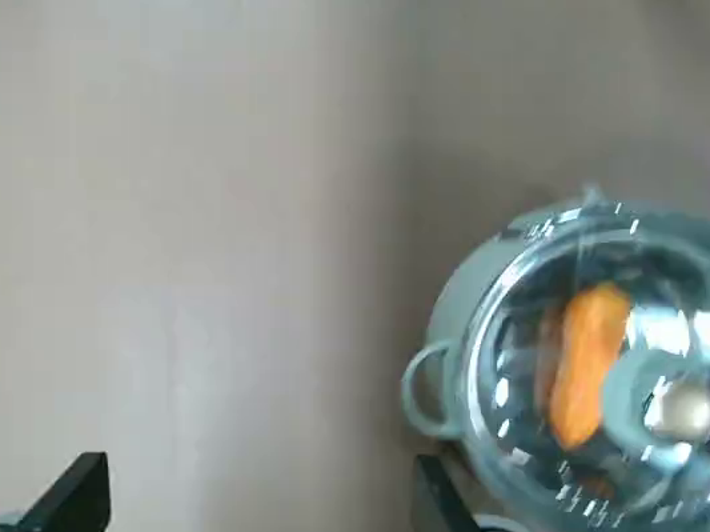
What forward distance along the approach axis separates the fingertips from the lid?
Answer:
That'd be 25 cm.
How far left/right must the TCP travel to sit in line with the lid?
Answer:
24 cm right, more or less.
